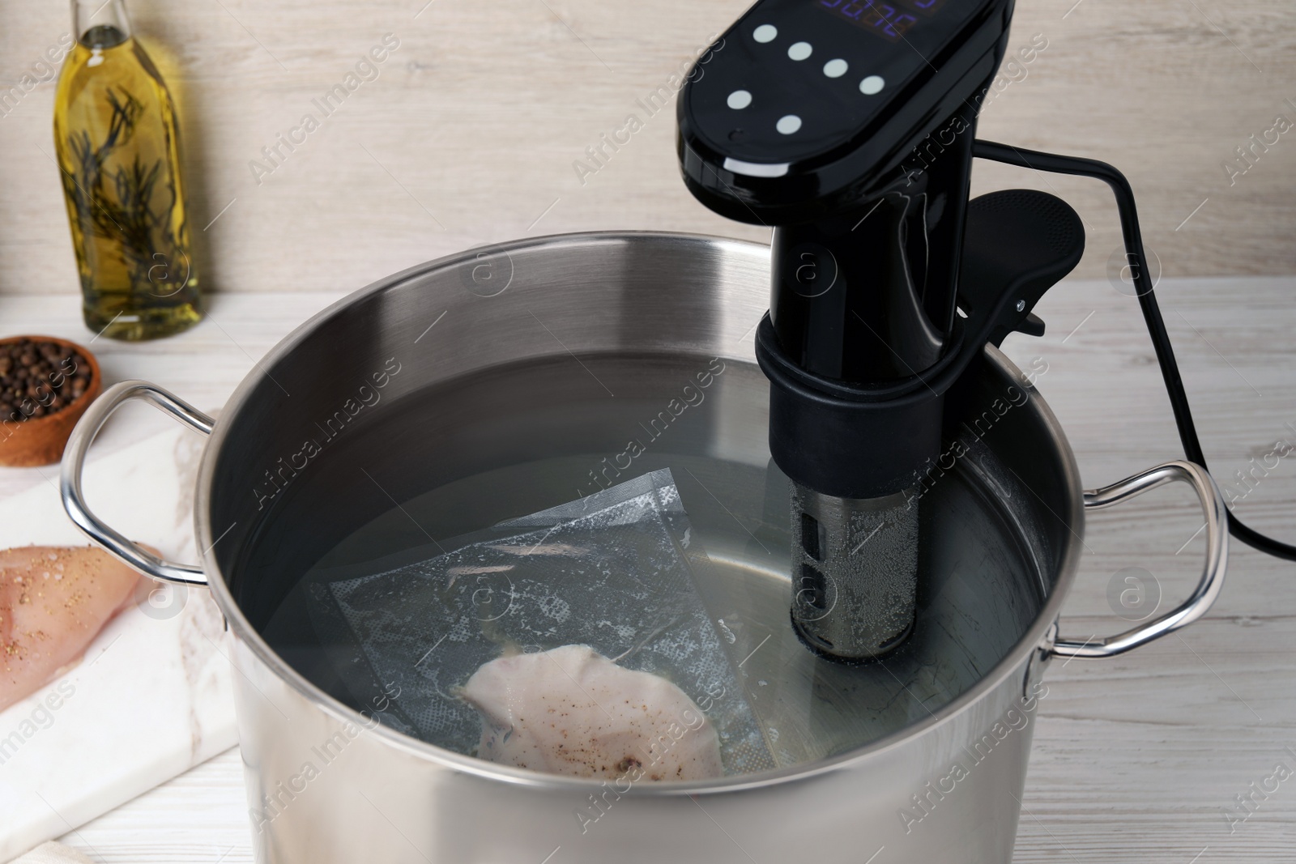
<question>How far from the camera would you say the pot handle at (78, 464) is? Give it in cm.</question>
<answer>64.8 cm from the camera.</answer>
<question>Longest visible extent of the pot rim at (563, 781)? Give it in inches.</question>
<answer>I'd guess 10.3 in.</answer>
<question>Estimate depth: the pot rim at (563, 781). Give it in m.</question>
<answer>The camera is 0.530 m from the pot rim at (563, 781).</answer>
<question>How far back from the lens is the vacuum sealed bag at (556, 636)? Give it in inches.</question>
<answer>29.1 in or so.</answer>
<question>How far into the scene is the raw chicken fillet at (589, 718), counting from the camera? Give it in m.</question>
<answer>Roughly 0.690 m from the viewpoint.</answer>
